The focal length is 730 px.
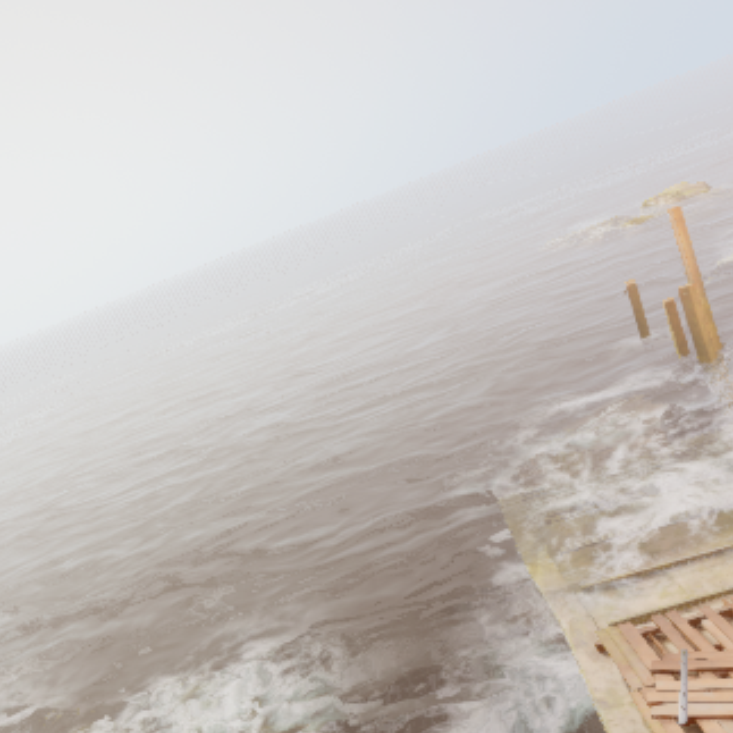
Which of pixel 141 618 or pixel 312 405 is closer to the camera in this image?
pixel 141 618

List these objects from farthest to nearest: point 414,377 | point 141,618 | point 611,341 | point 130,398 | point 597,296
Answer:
1. point 130,398
2. point 597,296
3. point 414,377
4. point 611,341
5. point 141,618

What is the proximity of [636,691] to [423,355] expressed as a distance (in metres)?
33.0

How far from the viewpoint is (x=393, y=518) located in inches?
970

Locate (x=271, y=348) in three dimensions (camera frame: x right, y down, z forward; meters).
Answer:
(-9.39, -1.73, 68.44)

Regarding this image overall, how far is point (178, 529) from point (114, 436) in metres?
26.8

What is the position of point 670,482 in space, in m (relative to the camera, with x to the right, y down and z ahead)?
(7.34, 2.83, 19.57)

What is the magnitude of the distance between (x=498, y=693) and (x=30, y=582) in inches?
908

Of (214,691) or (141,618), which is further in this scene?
(141,618)

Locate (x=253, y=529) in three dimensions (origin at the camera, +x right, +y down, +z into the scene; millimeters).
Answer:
(-4470, 6209, 27664)

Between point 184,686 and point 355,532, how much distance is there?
7871mm

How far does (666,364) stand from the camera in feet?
97.7

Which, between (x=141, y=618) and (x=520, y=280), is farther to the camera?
(x=520, y=280)

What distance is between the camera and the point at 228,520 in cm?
2944

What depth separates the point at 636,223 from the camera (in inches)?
2222

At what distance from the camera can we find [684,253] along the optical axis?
25.7 meters

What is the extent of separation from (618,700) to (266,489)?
67.8 feet

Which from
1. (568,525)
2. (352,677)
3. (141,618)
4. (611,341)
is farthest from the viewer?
(611,341)

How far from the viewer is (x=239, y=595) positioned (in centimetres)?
2296

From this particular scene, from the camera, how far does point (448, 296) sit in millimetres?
60979

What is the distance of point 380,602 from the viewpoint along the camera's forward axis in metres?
20.0

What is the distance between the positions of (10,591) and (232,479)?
10860 millimetres

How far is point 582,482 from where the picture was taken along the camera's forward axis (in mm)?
21197
